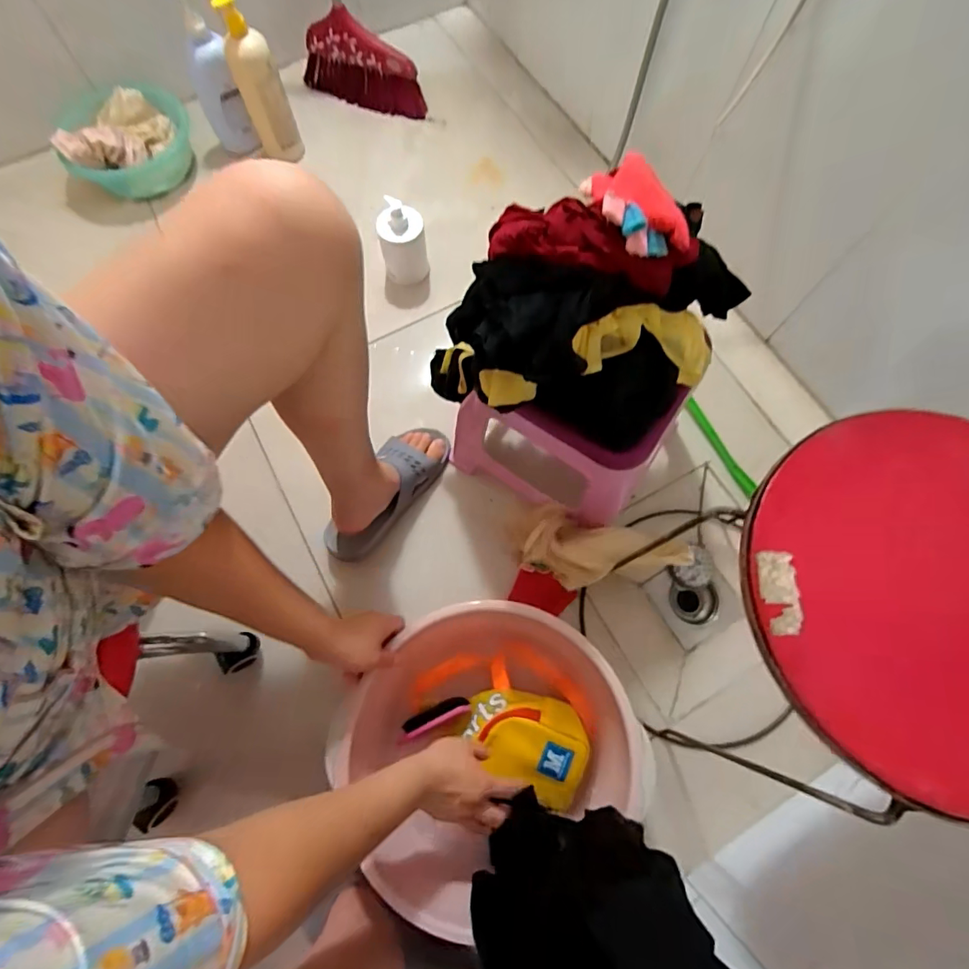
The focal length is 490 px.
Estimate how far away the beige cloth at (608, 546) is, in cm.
68.9
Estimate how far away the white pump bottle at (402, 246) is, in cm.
91.8
